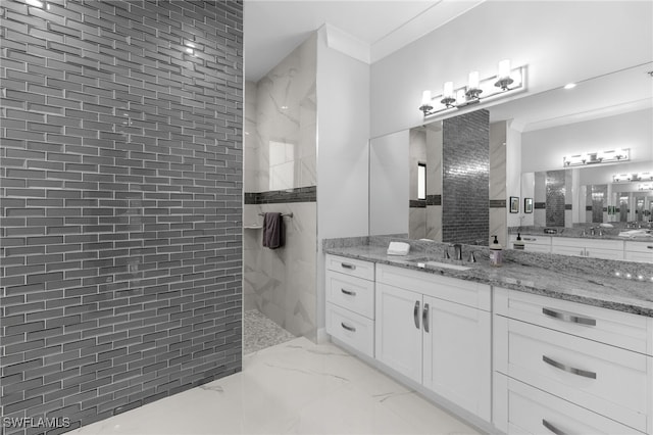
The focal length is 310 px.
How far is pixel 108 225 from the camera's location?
184 centimetres

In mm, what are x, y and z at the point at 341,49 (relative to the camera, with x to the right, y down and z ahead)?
(136, -1542, 2867)

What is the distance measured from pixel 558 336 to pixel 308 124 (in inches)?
92.4

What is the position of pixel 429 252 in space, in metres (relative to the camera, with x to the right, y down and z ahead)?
(0.86, 0.29, 2.61)

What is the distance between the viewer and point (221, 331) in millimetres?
2264

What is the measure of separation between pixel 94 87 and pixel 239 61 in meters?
0.96

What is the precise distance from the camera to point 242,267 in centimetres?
237

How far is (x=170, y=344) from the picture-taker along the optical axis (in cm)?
205

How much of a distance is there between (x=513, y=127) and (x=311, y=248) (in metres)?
1.82

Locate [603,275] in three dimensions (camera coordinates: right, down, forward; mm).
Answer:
(1542, 321, 1737)

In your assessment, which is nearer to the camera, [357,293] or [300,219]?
[357,293]

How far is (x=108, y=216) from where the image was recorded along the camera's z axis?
184 cm

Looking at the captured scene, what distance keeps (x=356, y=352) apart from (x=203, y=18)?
8.94ft

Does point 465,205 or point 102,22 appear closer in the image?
point 102,22

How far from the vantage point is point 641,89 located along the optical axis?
1645mm

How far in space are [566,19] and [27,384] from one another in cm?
360

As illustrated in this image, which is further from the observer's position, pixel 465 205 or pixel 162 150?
pixel 465 205

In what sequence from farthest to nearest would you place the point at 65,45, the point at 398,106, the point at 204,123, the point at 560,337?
the point at 398,106
the point at 204,123
the point at 65,45
the point at 560,337

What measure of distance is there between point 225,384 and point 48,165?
67.5 inches

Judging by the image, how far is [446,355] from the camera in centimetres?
183

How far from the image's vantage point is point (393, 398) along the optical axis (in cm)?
201

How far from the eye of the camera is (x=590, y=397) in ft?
4.25

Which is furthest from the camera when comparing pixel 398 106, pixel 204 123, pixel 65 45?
pixel 398 106
